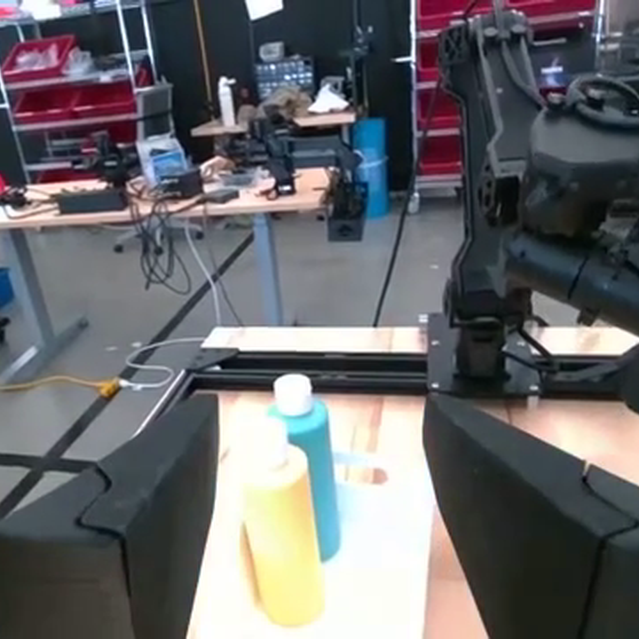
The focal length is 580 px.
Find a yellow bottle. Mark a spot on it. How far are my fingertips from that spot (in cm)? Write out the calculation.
Where the fingertips would meet: pixel (326, 425), depth ≈ 11.0 cm
Yellow bottle: pixel (277, 487), depth ≈ 36.7 cm
Ahead = object depth - fingertip depth = 36.7 - 11.0 = 25.7 cm
Right of the fingertips ≈ -0.7 cm
Down from the fingertips ≈ 8.5 cm
Straight-line distance = sqrt(ahead^2 + right^2 + down^2) = sqrt(25.7^2 + (-0.7)^2 + 8.5^2) = 27.1 cm
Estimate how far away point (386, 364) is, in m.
0.748
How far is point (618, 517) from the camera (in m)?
0.061
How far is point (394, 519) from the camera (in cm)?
50.3
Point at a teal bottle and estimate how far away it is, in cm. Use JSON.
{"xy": [297, 407], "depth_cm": 42.8}
